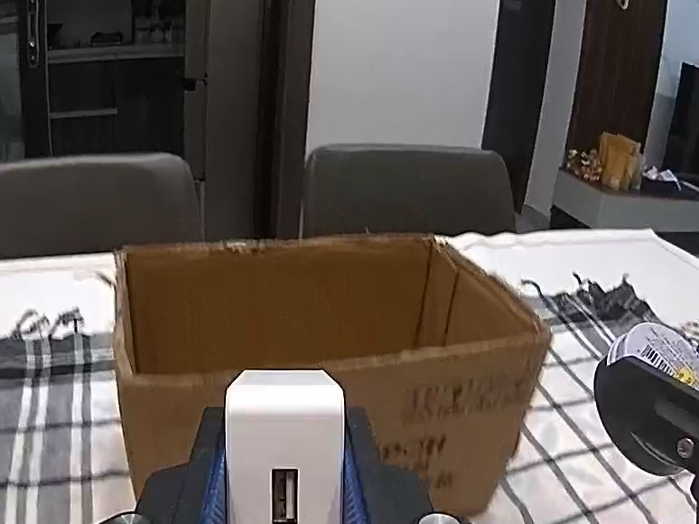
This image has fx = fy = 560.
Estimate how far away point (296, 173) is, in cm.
159.1
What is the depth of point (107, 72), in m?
3.04
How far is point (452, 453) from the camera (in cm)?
30.0
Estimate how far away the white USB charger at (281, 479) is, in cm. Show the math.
Actual size ≈ 2.0 cm
Endpoints: (227, 479), (340, 479)
Apparent size = 340 - 227 = 113 px
Depth = focal length · actual size / apparent size = 560 · 2.0 / 113 = 9.9 cm
